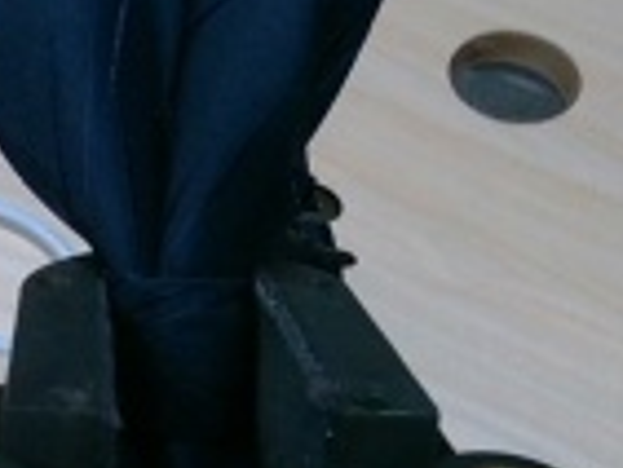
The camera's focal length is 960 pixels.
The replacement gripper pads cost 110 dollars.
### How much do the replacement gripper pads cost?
The replacement gripper pads cost 110 dollars.

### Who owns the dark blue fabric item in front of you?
I can't tell who owns it from the photo.

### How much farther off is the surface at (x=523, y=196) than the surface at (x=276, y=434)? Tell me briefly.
Roughly 0.280 metres farther from the camera.

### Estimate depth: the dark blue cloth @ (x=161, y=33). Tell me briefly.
Close to 0.096 metres.

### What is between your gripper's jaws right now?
Bunched dark blue fabric

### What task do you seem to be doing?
I seem to be gripping a dark blue fabric item over a pale wooden surface, perhaps to pick it up or move it.

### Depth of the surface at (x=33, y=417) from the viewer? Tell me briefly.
0.073 metres or so.

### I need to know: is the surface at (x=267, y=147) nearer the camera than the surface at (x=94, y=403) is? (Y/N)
N

